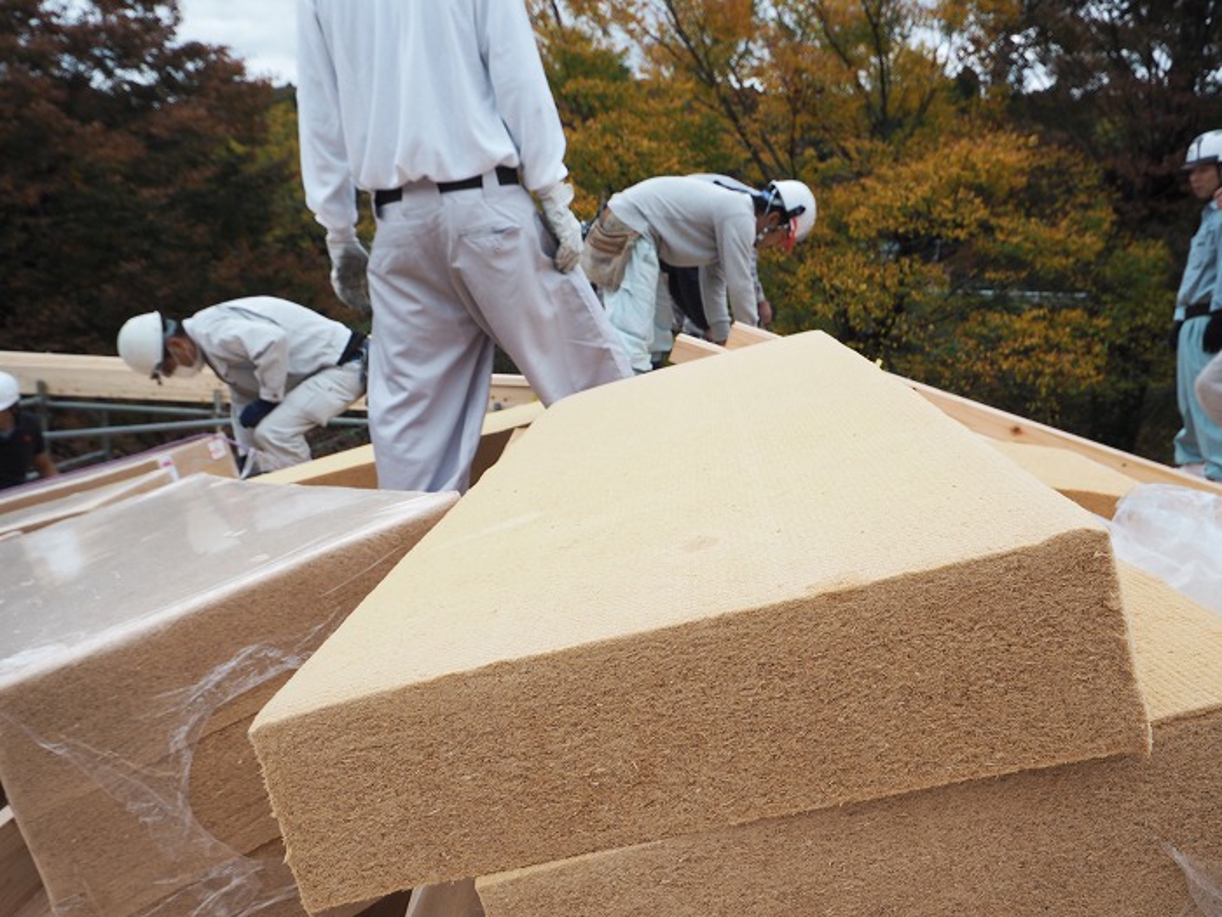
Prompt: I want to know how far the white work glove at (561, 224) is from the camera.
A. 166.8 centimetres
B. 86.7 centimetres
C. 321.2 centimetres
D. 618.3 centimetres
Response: C.

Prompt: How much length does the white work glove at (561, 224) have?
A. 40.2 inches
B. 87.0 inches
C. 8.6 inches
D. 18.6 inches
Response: C.

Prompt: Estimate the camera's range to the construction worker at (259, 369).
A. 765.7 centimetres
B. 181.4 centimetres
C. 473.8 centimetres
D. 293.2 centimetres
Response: C.

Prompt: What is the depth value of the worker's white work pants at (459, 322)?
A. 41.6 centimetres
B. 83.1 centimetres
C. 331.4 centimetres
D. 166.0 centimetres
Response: C.

